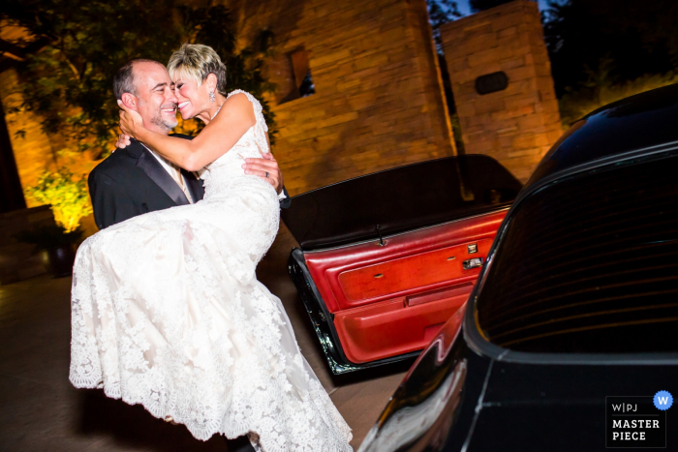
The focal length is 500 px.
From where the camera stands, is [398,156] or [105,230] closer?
[105,230]

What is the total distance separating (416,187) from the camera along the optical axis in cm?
304

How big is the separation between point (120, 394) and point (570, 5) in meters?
10.2

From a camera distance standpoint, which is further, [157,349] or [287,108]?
[287,108]

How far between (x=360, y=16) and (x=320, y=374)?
18.9 feet

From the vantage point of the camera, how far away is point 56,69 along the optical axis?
9789 mm

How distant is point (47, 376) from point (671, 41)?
374 inches

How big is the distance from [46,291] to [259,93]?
16.2ft

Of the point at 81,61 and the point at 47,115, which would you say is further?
the point at 47,115

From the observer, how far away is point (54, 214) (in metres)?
11.2

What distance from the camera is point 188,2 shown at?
29.5ft

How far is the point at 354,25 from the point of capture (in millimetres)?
7609

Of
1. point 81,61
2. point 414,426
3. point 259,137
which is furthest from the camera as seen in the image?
point 81,61

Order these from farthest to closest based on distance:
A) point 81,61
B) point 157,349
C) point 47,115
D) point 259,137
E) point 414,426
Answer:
point 47,115, point 81,61, point 259,137, point 157,349, point 414,426

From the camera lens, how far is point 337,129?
8094 mm

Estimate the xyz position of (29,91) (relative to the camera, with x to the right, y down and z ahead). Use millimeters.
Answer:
(-6040, -2628, 9797)

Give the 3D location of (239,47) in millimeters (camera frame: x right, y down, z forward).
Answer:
(-1768, -3173, 8938)

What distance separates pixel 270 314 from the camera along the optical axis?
2.19 m

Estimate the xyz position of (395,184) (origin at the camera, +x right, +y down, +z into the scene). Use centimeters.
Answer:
(36, -26, 315)

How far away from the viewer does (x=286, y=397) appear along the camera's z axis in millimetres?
2135

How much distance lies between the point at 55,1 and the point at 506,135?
7279 mm

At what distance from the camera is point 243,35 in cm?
888

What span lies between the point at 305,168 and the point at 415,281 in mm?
6302
